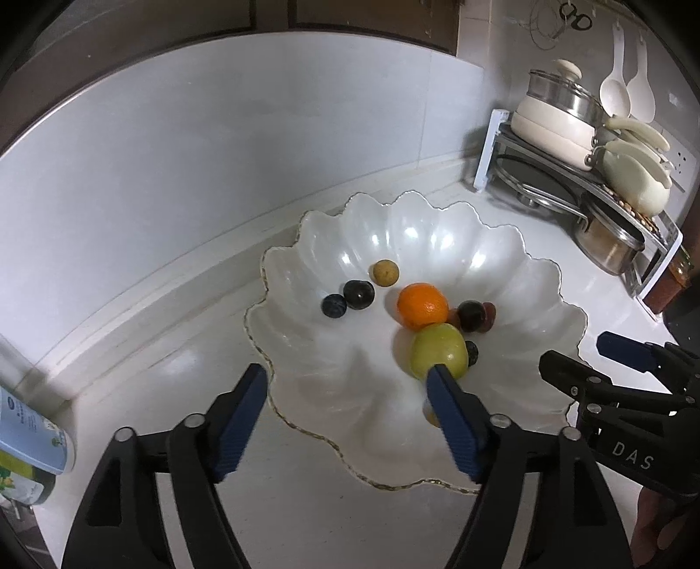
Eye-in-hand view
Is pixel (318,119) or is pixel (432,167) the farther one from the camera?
Probably pixel (432,167).
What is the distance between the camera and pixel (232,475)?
Estimated at 159 millimeters.
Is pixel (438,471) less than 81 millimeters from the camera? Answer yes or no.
no
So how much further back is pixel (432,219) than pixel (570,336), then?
Approximately 106 millimeters.
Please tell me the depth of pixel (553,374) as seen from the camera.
114 millimeters from the camera.
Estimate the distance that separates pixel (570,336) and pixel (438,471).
That's roughly 167 millimeters.
